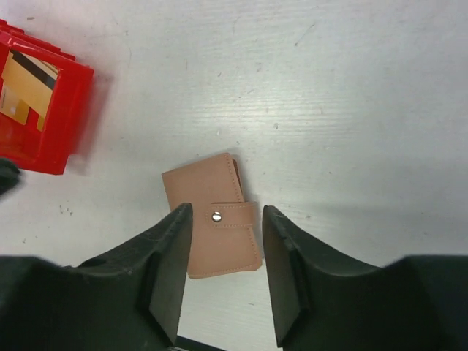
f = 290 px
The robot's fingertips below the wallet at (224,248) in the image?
no

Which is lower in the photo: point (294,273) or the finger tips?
point (294,273)

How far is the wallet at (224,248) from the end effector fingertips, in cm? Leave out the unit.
11.5

